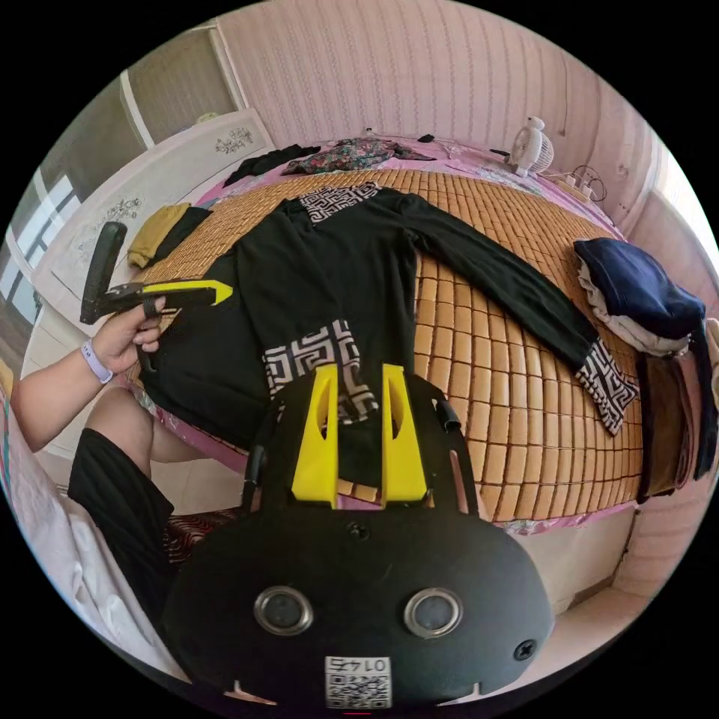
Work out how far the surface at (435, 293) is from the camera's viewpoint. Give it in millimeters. 249 millimeters
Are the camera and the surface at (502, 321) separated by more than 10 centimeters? yes
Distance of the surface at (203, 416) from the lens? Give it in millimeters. 219 millimeters
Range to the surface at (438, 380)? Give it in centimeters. 20.5 centimeters
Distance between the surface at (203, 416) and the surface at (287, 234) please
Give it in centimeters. 34.3 centimeters
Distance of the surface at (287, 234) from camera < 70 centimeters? yes
